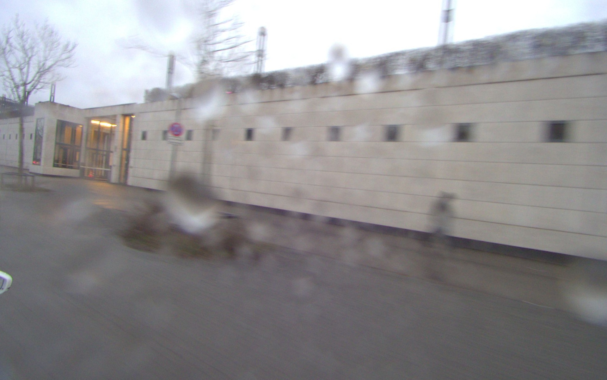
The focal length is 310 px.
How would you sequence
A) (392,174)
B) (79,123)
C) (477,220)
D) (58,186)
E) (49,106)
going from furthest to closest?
(79,123) > (49,106) > (58,186) > (392,174) > (477,220)

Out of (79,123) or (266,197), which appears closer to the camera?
(266,197)

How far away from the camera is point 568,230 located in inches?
341

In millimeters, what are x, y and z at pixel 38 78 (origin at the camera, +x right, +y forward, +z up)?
(-12090, 14134, 5235)

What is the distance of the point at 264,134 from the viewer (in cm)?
1496

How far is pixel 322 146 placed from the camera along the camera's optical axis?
1317 cm

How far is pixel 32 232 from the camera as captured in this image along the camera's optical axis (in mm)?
6163

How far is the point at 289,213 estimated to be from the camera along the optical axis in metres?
13.9

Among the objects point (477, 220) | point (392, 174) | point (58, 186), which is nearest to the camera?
point (477, 220)

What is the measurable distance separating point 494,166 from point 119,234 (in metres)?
10.5

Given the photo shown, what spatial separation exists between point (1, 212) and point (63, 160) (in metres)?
26.3

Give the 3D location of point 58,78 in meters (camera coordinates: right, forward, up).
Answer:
(-11.83, 14.96, 5.54)

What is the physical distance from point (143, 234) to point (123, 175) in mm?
19485

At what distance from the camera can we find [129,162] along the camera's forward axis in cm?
2147

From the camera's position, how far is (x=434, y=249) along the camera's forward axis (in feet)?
29.3

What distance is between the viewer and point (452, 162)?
34.0ft

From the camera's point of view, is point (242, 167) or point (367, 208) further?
point (242, 167)

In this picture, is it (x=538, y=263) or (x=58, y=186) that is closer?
(x=538, y=263)

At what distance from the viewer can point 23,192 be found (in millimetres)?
12472

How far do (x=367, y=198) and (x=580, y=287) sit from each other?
6.79m

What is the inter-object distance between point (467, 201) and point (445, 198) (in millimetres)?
1468

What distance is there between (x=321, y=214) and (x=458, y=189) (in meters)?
5.24

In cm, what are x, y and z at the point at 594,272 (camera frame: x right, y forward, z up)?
(742, 798, -181)
